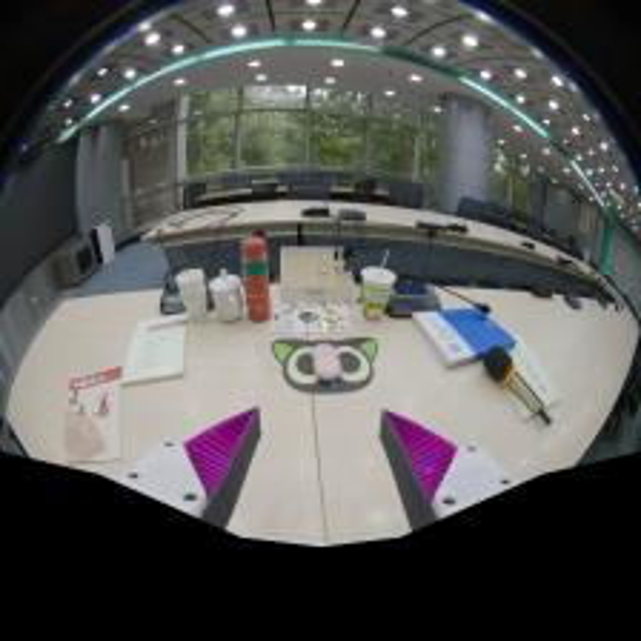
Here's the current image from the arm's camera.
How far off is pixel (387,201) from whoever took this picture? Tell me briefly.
The distance between the lens and pixel (387,201) is 121.7 inches.
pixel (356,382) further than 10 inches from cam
Yes
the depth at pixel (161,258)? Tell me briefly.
Measured from the camera, pixel (161,258) is 120.7 inches away.
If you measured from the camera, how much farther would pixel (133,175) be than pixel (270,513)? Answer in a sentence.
Along the optical axis, pixel (133,175) lies beyond pixel (270,513) by 125.1 inches.
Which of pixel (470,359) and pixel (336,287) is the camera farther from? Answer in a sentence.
Given pixel (470,359) and pixel (336,287), the farther one from the lens is pixel (336,287).
